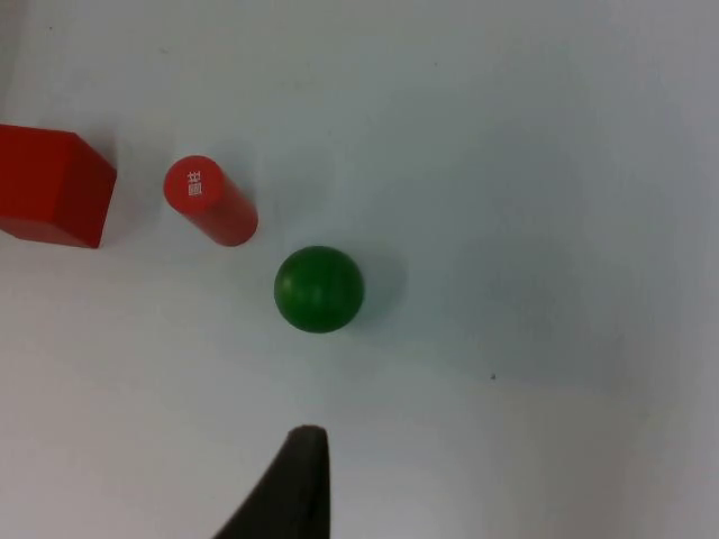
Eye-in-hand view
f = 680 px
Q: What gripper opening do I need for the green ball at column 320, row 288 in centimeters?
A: 4.4
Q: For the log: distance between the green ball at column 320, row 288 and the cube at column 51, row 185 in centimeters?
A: 14.2
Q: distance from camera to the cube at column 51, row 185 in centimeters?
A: 33.7
